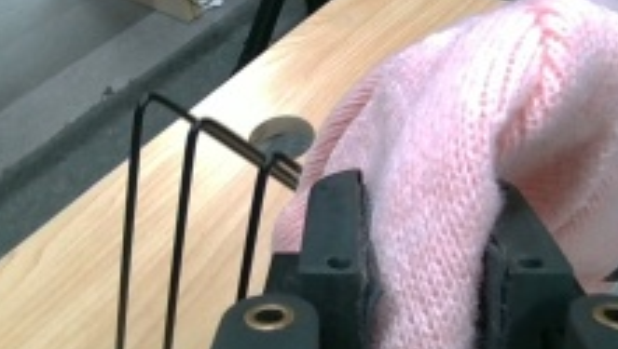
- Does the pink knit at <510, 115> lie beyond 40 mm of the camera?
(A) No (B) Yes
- (B)
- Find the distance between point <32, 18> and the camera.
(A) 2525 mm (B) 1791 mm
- (B)
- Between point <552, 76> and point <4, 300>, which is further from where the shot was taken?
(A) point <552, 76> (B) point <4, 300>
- (B)
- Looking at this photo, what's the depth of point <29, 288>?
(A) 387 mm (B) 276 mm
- (A)
